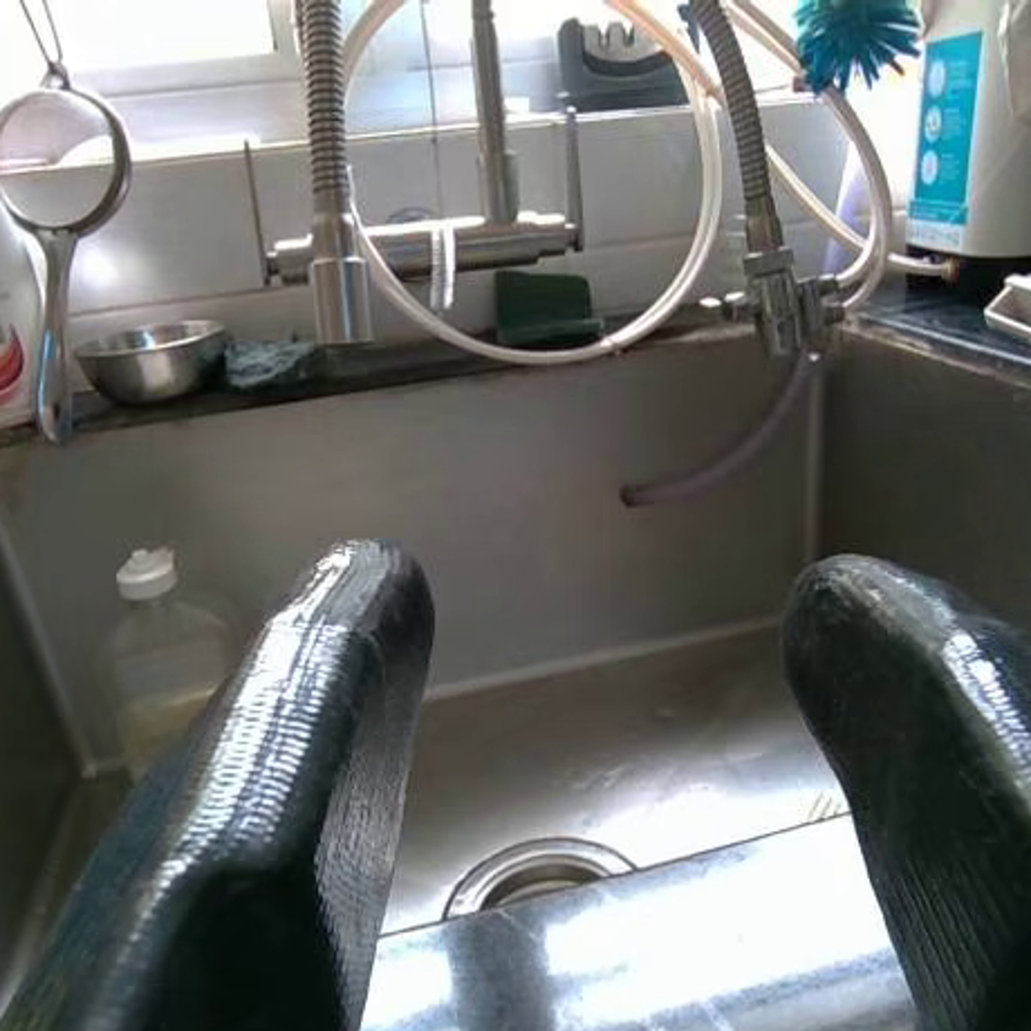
For the drain at (x=534, y=868) to reach the small bowl at (x=151, y=364), which vertical direction in the image does it need to move?
Up
To put the small bowl at (x=151, y=364) where the drain at (x=534, y=868) is, should it go right or left in the photo?
Right
Quick check: is the small bowl at (x=151, y=364) too wide for fingers that open to 10 cm? Answer yes or no.
No
